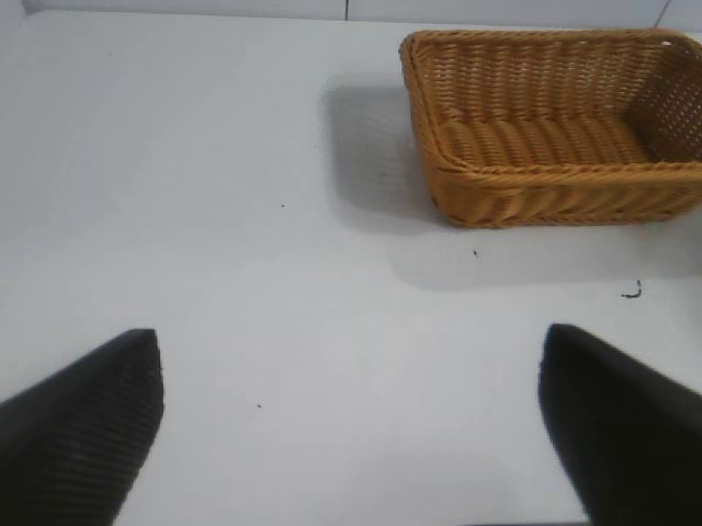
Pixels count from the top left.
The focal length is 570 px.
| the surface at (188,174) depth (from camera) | 0.503 m |
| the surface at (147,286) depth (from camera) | 0.428 m |
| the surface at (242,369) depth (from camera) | 0.391 m |
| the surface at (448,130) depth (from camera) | 0.546 m |
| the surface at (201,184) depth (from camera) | 0.496 m |
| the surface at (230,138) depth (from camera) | 0.537 m |
